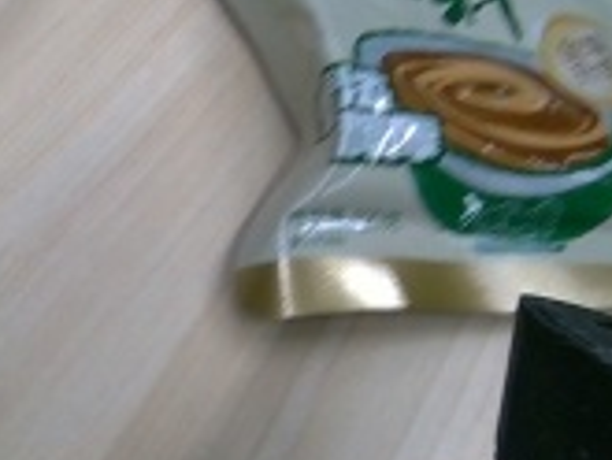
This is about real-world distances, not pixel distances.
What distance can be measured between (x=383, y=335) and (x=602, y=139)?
0.220 feet

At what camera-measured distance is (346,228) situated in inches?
6.18

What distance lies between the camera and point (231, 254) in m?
0.167

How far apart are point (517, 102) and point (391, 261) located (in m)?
0.049

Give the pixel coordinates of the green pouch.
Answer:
(472, 94)

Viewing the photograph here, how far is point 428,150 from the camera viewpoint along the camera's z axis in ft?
0.535

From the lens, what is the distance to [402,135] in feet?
0.528

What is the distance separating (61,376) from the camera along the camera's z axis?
14.5 cm

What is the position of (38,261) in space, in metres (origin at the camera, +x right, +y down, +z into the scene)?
(-0.053, 0.006, 0.154)

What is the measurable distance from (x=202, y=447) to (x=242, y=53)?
3.69 inches

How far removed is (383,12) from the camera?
187mm

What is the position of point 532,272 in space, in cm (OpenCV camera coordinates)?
(4.5, 0.9, 17.2)

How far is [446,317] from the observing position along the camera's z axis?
174 millimetres

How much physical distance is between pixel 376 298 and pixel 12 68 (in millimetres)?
93

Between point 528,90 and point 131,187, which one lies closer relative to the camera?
point 131,187

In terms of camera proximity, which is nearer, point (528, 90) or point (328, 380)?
point (328, 380)

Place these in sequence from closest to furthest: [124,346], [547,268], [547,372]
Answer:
[547,372]
[124,346]
[547,268]

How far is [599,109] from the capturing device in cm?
19.7
